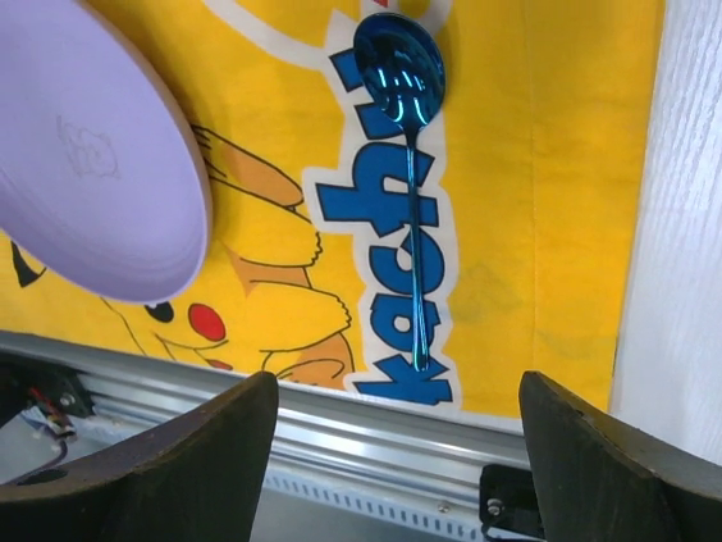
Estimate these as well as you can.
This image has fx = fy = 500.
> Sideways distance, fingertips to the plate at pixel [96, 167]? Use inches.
7.6 inches left.
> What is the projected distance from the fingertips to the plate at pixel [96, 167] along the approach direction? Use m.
About 0.190 meters.
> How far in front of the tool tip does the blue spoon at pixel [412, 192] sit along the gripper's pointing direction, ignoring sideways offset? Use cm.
The blue spoon at pixel [412, 192]: 13.0 centimeters.
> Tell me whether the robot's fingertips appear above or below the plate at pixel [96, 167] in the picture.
The robot's fingertips appear below the plate at pixel [96, 167] in the picture.
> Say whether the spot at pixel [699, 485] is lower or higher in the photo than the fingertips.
The spot at pixel [699, 485] is lower in the photo.
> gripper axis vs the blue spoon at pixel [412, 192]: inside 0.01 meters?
Nope
